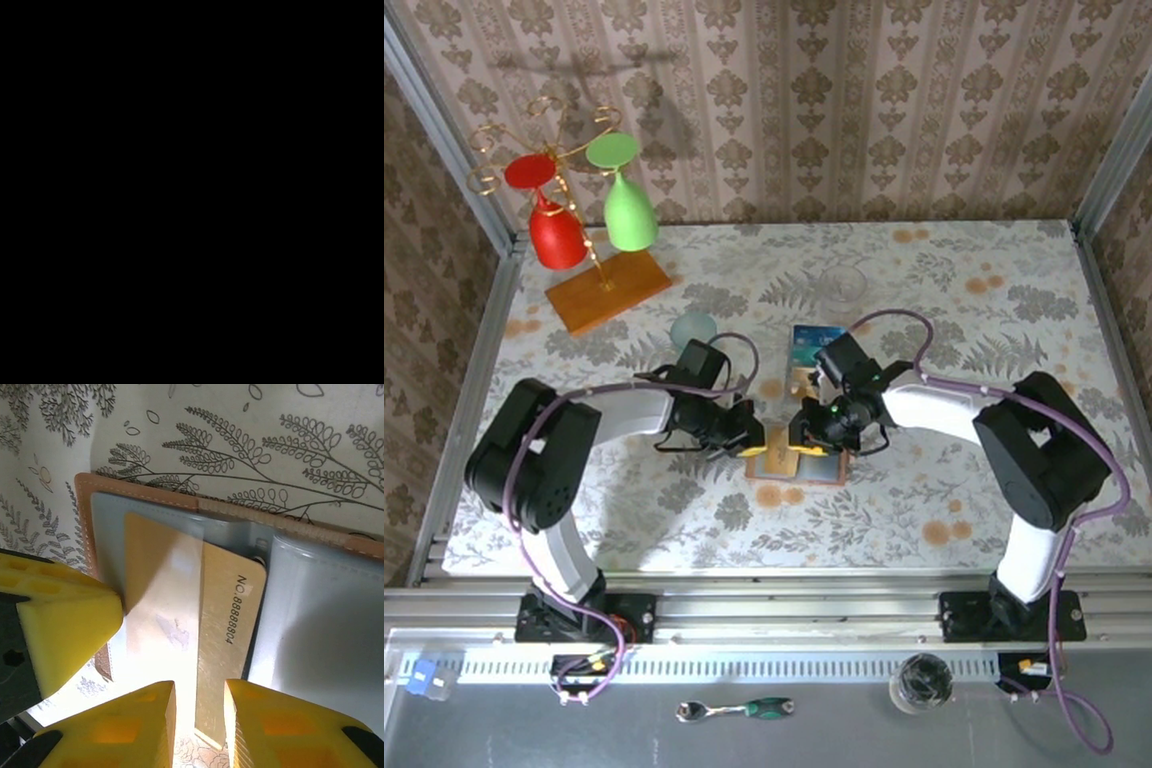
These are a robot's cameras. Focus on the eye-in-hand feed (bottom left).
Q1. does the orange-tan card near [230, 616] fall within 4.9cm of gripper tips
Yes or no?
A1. yes

